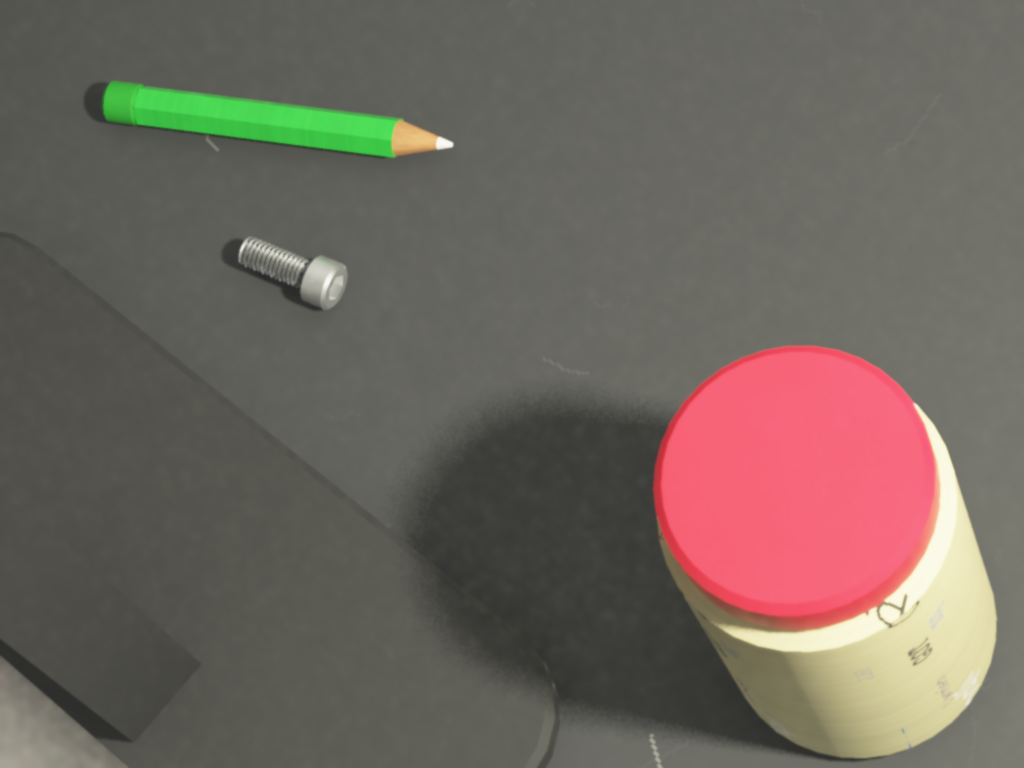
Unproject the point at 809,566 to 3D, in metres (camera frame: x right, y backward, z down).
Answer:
(0.061, -0.717, 0.037)

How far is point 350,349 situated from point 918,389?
144 mm

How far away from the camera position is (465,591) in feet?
2.787

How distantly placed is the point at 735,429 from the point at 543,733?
13.1 centimetres

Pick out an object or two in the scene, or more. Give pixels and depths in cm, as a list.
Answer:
- pencil (265, 121): 90.3 cm
- bolt (297, 271): 88.7 cm

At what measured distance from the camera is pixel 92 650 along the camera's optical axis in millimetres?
806

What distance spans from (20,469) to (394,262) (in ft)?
0.353

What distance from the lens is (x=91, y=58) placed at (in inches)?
36.70

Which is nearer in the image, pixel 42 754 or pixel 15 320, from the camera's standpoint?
pixel 42 754

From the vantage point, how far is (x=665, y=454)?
73.2cm

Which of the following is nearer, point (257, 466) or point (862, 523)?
point (862, 523)

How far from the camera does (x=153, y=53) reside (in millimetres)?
929

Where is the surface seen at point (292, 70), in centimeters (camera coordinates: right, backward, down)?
(-5.7, -91.8, -8.2)

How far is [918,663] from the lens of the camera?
763 millimetres

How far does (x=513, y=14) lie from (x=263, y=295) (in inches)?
3.84

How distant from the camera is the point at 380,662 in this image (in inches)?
33.31

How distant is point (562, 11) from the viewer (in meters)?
0.907

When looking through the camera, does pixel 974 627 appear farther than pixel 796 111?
No
